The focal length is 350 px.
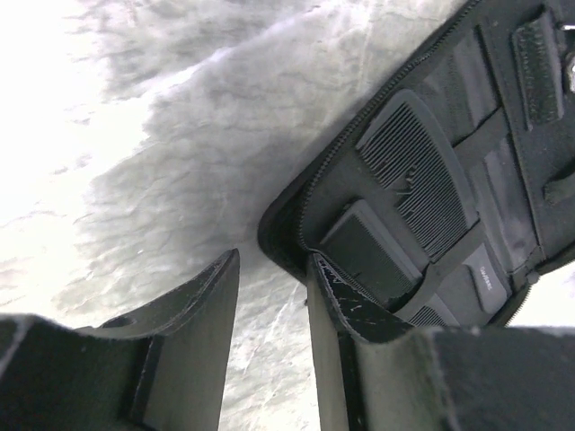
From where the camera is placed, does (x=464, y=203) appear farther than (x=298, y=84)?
Yes

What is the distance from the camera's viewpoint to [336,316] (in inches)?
3.21

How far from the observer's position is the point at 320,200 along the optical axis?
14.4 centimetres

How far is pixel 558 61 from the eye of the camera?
5.98 inches

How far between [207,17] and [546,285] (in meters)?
0.33

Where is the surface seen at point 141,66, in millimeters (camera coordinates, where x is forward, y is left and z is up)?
(105, 44, 45)

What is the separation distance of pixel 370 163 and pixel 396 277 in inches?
2.77

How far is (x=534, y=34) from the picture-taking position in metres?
0.14

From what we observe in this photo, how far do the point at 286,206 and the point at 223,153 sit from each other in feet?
0.11

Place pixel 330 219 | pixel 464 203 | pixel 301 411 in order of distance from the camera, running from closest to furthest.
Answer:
pixel 330 219 < pixel 464 203 < pixel 301 411

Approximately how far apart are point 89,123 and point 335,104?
0.282 ft

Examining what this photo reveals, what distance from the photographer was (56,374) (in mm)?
39

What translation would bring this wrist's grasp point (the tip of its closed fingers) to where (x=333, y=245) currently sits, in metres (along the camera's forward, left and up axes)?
(0.008, -0.027, 0.005)

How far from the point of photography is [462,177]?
169 millimetres

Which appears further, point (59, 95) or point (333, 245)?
point (333, 245)

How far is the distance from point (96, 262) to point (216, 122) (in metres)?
0.07

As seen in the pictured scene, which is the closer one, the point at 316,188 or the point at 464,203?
the point at 316,188

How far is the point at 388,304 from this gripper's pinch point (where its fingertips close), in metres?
0.08

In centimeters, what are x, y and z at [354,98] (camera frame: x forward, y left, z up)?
(13.8, -2.7, 4.7)

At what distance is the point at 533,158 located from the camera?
18.7cm

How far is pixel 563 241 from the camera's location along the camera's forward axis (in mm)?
252

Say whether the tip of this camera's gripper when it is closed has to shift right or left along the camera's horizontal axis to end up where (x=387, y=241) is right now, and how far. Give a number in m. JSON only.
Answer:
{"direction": "right", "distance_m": 0.055}

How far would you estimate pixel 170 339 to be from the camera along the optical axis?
0.07 meters

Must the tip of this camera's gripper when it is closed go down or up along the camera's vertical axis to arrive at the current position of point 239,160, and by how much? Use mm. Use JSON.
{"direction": "up", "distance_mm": 39}

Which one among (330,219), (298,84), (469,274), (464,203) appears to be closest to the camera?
(298,84)

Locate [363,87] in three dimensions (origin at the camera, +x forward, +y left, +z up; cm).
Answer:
(13.7, -3.0, 5.1)

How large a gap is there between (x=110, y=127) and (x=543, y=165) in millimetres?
216
